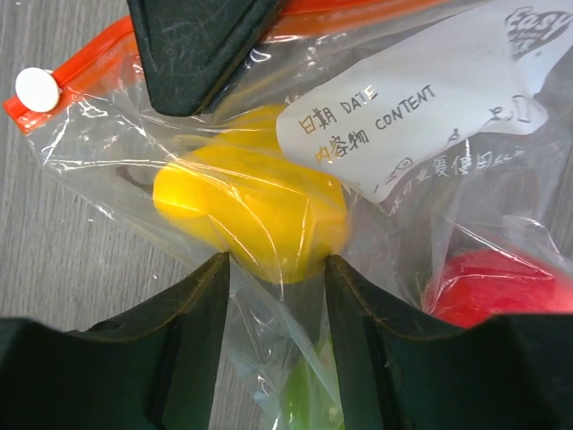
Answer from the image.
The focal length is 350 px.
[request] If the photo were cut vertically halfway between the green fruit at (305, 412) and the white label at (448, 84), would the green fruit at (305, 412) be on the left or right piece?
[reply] Left.
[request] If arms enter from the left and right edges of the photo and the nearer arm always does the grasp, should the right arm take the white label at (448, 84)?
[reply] Yes.
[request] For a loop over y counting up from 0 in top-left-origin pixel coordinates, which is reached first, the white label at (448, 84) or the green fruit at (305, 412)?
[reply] The white label.
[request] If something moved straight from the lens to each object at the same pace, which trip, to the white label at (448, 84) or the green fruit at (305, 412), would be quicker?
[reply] The white label.
